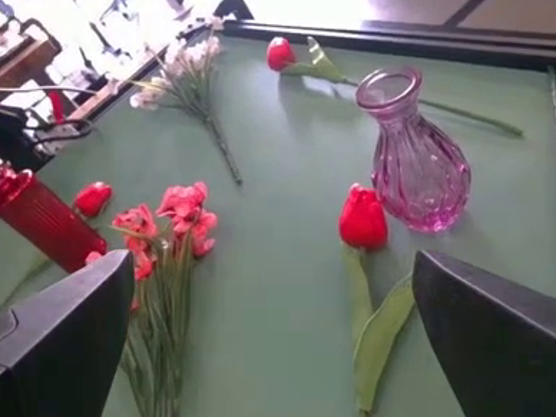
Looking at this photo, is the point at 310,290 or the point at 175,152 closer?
the point at 310,290

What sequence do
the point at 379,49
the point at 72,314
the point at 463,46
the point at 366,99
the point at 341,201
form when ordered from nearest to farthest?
the point at 72,314 → the point at 366,99 → the point at 341,201 → the point at 463,46 → the point at 379,49

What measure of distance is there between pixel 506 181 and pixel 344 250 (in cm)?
11.6

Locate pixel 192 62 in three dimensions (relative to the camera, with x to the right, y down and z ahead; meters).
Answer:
(-0.124, -0.211, 0.660)

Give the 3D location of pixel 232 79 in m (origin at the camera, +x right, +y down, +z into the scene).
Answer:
(-0.059, -0.166, 0.591)

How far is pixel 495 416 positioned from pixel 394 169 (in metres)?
0.22

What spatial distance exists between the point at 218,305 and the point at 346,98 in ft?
0.78

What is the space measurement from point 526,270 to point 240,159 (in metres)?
0.28

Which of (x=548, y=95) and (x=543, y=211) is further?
(x=548, y=95)

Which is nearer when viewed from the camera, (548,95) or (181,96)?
(548,95)

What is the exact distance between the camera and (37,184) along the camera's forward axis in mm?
428

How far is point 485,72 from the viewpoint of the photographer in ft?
1.31

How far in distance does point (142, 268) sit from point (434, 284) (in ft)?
1.12

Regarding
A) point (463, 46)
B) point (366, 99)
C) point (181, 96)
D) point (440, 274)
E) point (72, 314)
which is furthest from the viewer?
point (181, 96)

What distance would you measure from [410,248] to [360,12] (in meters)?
2.32

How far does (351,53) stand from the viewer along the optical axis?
0.51m

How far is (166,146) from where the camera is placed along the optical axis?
55.1cm

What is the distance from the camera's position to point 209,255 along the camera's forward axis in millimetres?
393

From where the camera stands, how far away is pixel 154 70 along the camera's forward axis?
731mm

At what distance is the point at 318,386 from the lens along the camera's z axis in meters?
0.28

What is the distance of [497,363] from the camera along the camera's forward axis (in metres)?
0.08

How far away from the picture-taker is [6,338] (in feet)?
0.20

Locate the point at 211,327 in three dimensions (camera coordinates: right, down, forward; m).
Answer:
(-0.050, 0.087, 0.343)
